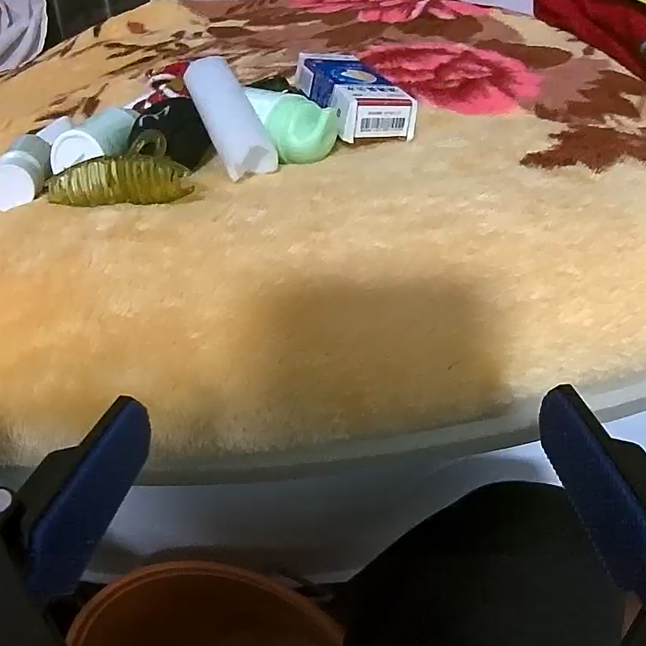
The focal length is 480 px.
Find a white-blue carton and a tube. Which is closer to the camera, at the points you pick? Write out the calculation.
White-blue carton: pixel (359, 96), depth ≈ 30.9 cm
Tube: pixel (229, 115), depth ≈ 27.1 cm
Comparison: 27.1 < 30.9
Closer: tube
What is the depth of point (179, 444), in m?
0.170
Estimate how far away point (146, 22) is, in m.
0.609
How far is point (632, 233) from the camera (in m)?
0.192
